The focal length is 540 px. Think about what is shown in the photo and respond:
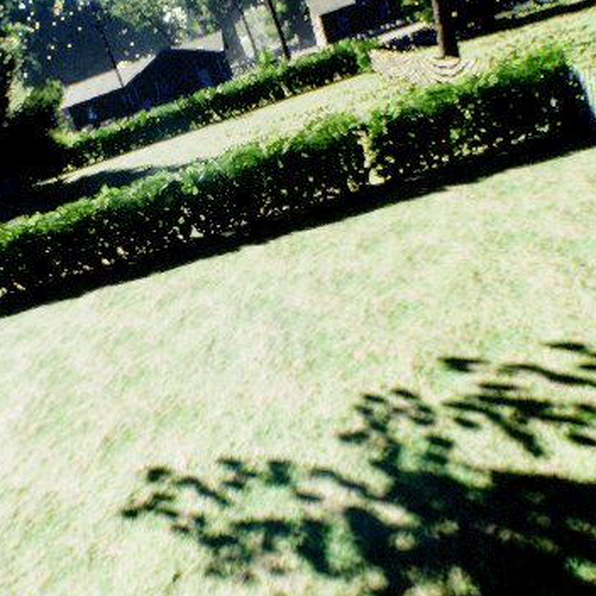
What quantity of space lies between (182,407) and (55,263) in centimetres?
766

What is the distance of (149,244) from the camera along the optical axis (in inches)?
512

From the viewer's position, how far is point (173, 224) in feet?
41.7

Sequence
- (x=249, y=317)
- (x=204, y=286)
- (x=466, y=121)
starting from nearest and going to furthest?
(x=249, y=317) → (x=204, y=286) → (x=466, y=121)

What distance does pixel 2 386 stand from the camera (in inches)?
359

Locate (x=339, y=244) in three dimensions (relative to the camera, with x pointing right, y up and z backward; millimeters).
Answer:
(727, 1071, -10647)

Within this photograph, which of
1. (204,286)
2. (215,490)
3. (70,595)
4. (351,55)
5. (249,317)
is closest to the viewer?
(70,595)

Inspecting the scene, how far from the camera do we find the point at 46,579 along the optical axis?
5.28 metres

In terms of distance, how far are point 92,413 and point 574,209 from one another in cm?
808

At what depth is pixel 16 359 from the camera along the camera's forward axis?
32.7ft

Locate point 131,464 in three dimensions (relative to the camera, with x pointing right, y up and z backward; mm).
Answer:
(-2014, -1956, -6465)

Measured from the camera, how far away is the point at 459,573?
4532 mm

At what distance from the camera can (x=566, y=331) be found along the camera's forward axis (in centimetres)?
670

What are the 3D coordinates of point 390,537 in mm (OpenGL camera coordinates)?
(698, -1928, -4905)

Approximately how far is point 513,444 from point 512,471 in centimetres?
32

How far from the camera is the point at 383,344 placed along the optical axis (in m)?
7.35

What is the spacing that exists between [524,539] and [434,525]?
64 centimetres

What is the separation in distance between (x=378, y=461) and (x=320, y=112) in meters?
22.5

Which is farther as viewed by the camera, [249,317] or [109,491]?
[249,317]

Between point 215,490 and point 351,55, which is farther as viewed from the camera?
point 351,55

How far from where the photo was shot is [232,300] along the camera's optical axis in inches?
382

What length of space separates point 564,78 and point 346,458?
10.1 m

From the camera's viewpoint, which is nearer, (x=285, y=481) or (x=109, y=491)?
(x=285, y=481)
